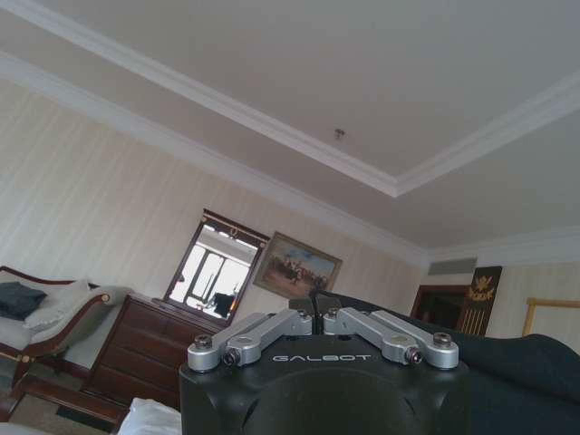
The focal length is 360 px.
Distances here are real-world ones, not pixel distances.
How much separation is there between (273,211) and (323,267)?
81.1 cm

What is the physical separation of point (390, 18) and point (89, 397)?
217.6 centimetres

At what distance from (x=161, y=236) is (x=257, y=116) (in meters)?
1.587

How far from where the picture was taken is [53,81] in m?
3.526

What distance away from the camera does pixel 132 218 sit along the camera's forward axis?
3.553 metres

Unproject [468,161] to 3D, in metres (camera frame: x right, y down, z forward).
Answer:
(1.095, -0.373, 2.193)

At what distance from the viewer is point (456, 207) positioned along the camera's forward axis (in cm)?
285.0

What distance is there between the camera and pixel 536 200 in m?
2.314

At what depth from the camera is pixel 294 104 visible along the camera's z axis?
258.7cm

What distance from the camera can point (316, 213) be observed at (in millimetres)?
3960

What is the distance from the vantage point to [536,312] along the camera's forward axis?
2.456m

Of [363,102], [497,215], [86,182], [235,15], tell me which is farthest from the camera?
[86,182]

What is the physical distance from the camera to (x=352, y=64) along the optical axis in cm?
199.2

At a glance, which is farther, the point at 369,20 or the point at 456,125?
the point at 456,125

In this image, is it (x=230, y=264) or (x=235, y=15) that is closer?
(x=235, y=15)

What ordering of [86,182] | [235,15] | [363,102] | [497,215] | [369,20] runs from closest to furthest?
[369,20] < [235,15] < [363,102] < [497,215] < [86,182]

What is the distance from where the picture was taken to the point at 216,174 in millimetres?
3806

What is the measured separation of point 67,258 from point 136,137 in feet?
4.508

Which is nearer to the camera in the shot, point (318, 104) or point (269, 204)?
point (318, 104)

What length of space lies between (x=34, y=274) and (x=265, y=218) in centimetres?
224.3

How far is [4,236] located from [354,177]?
3.263 metres

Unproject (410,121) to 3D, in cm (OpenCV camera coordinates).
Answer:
(75.7, -63.6, 225.8)

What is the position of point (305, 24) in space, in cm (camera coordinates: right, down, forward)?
(7.4, -103.1, 184.6)
